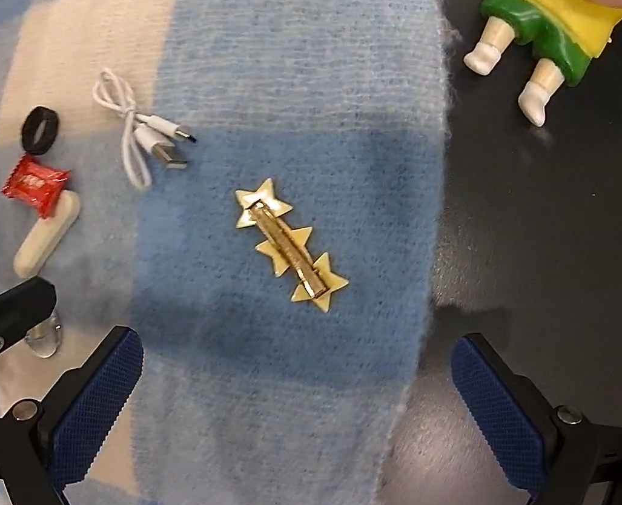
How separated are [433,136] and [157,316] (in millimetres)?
144

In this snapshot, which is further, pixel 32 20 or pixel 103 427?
pixel 32 20

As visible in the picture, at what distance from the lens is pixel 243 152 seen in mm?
150

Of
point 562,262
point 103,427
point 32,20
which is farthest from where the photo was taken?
point 32,20

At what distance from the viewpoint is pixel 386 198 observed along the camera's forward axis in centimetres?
14.5

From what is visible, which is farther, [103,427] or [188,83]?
[188,83]

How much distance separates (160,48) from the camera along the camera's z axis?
15.2 cm

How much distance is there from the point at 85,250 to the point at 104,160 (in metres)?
0.047

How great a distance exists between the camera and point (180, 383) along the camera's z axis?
0.162m

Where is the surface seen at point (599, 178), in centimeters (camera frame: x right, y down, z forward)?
(13.6, -3.2, 13.4)

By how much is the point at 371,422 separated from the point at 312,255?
0.079 m

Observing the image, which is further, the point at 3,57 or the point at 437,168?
the point at 3,57

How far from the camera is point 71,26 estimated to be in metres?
0.157

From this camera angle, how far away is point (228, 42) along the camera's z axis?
14.7cm

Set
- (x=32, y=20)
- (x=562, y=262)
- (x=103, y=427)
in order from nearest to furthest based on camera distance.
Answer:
(x=103, y=427), (x=562, y=262), (x=32, y=20)

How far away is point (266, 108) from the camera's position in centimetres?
14.7

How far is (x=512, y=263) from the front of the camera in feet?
0.464

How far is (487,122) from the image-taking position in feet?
0.453

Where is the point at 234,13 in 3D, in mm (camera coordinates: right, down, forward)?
(-35, -111, 146)

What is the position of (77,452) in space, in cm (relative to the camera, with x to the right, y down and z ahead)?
(-5.4, 4.9, 6.6)

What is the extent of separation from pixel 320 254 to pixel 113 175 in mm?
105

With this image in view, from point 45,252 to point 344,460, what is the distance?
18.4 centimetres

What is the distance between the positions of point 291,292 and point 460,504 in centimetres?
14.5
